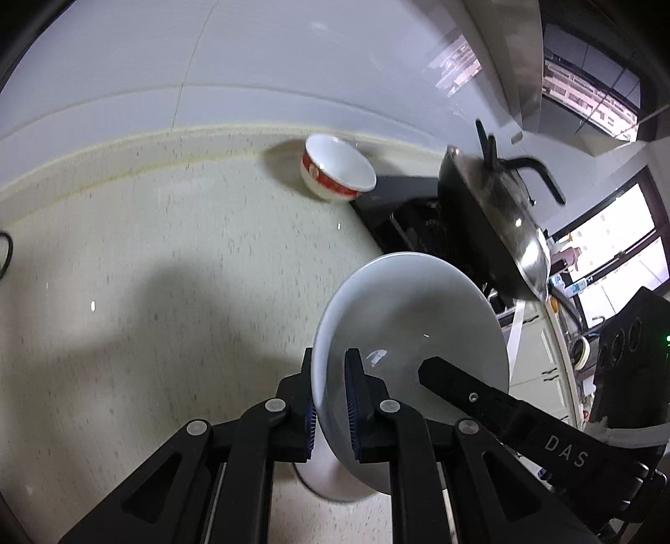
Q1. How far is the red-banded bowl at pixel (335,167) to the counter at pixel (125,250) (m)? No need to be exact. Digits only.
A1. 0.29

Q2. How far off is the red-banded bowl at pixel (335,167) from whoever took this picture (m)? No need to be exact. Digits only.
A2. 0.34

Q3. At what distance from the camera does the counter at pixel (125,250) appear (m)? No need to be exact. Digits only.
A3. 0.17

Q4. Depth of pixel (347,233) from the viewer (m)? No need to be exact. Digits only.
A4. 0.34

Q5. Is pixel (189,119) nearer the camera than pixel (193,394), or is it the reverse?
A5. pixel (193,394)

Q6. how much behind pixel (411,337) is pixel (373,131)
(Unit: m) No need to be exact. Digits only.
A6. 0.29

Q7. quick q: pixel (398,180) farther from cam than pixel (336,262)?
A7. Yes.

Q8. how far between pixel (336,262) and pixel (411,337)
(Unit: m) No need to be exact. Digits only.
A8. 0.18

